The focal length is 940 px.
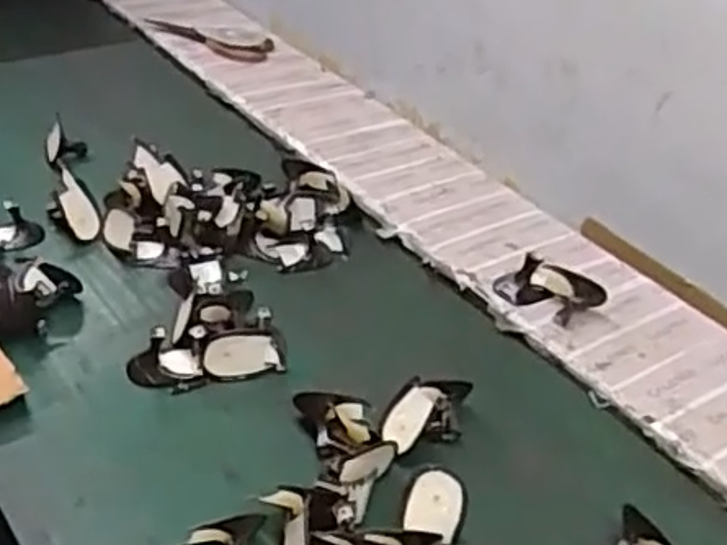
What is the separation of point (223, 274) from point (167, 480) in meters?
0.253

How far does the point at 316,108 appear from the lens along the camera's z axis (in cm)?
136.0

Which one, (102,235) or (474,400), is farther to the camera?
(102,235)

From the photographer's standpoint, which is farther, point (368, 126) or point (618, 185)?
point (618, 185)

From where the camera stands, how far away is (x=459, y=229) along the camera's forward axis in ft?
3.708

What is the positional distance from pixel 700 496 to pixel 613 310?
0.232 meters

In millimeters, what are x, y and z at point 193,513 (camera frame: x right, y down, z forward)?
(-138, 196, 747)

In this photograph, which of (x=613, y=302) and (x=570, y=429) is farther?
(x=613, y=302)

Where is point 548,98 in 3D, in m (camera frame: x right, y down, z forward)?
(0.389, -0.375, 2.110)

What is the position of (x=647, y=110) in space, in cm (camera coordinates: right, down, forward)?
(54.9, -31.9, 195.3)

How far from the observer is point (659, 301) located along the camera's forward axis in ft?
3.514

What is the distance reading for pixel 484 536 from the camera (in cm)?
79.5

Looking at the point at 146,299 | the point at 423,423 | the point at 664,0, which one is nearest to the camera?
the point at 423,423

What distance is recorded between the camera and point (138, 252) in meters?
1.023

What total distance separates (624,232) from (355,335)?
1.218 meters

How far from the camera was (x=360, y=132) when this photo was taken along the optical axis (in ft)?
4.255

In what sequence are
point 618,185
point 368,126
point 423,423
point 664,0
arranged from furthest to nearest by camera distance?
point 618,185 > point 664,0 > point 368,126 > point 423,423

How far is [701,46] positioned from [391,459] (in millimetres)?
1321

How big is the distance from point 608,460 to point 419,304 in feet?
0.851

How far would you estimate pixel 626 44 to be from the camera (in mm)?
1939

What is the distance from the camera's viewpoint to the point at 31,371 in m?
0.863

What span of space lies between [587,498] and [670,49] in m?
1.280

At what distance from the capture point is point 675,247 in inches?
77.69
